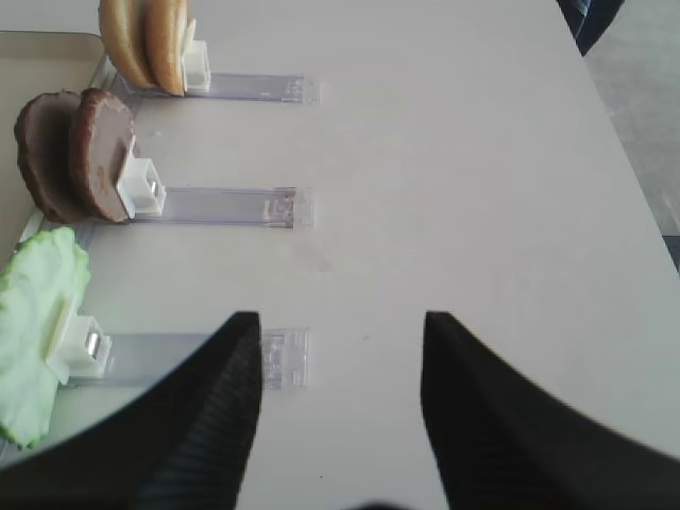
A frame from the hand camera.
Q1. How far from the camera would you say the surface at column 254, row 115 is (cm)? Number only.
A1. 47.5

Q2. What depth does the camera see the surface at column 194, row 224 at (cm)? Number only.
A2. 39.6

Q3. how far away is the surface at column 85, row 181 from the surface at column 194, row 224
(Unit: cm) Number only.
A3. 9.0

Q4. Hey, which is nearer the camera, the surface at column 390, row 22 or the surface at column 85, row 181?
A4. surface at column 85, row 181

Q5. Let me check the distance from the surface at column 402, row 294 to the surface at column 617, row 401. (Unit: cm) Number only.
A5. 15.0

Q6. Which one is deeper in the image, the surface at column 50, row 235 or the surface at column 402, row 294?
A6. surface at column 402, row 294

Q7. What's the distance to the surface at column 617, row 401 from the camera position (cm)? Number only.
A7. 32.9

Q8. Measure the surface at column 50, row 235 to the surface at column 390, row 22, straight line. (Unit: cm) Number only.
A8. 43.6

